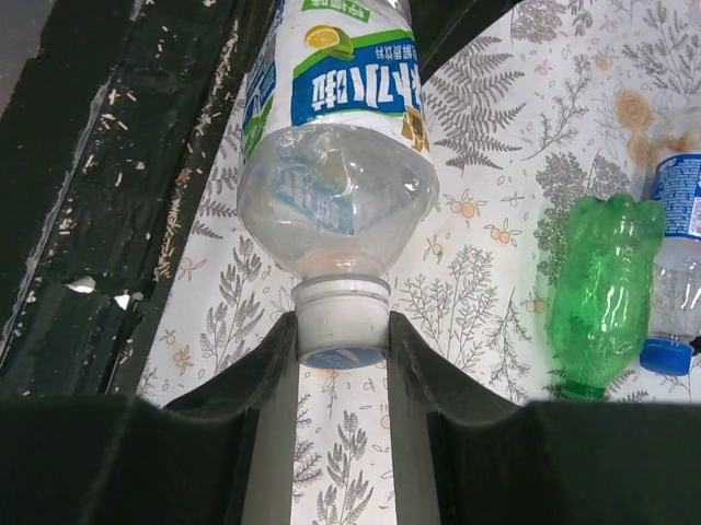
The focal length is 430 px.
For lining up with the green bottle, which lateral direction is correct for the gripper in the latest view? right
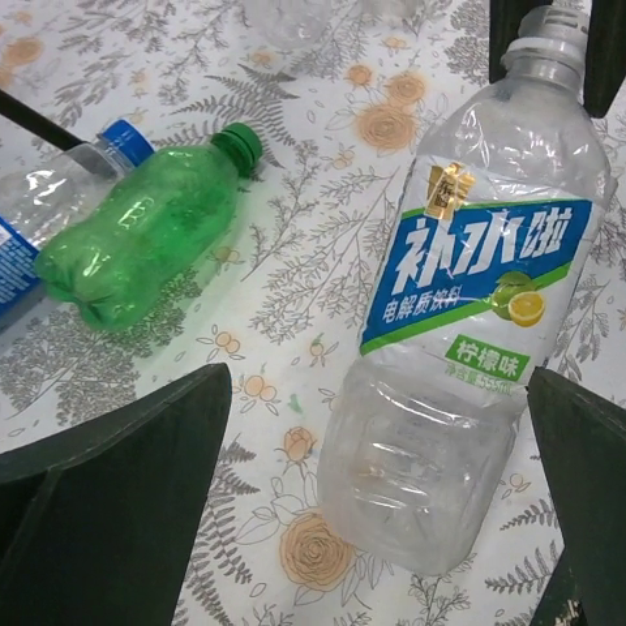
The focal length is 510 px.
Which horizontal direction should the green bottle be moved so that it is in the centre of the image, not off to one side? right
